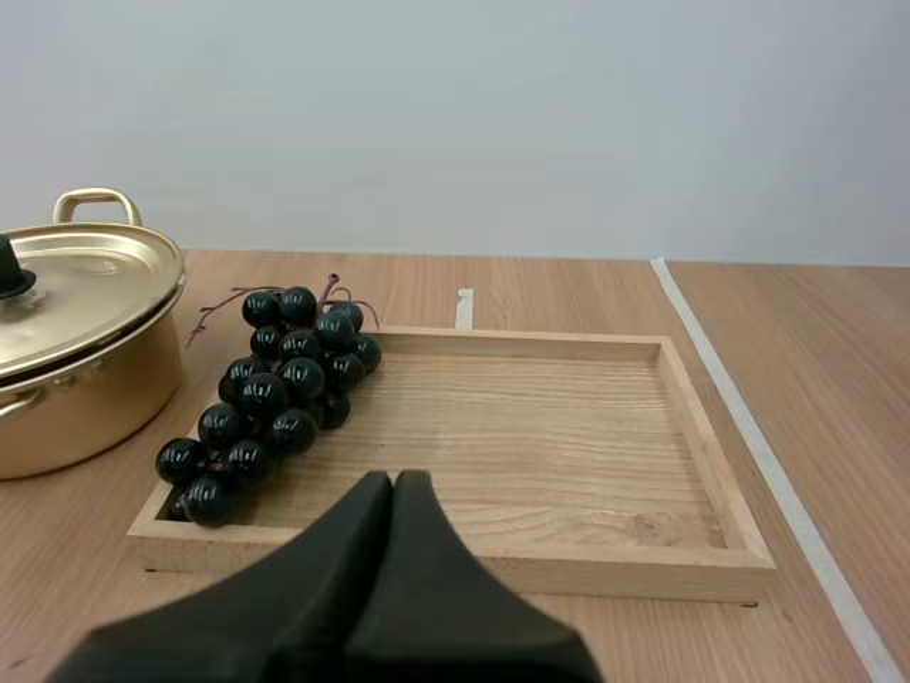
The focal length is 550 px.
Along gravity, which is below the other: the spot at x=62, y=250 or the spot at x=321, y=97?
The spot at x=62, y=250.

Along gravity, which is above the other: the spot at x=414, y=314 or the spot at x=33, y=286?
The spot at x=33, y=286.

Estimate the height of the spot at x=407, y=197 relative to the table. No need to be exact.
2 inches.

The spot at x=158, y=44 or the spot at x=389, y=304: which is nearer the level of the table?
The spot at x=389, y=304.

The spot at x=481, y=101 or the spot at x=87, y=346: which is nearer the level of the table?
The spot at x=87, y=346.

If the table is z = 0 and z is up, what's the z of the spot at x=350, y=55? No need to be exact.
6 inches.

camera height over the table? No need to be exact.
8 inches.

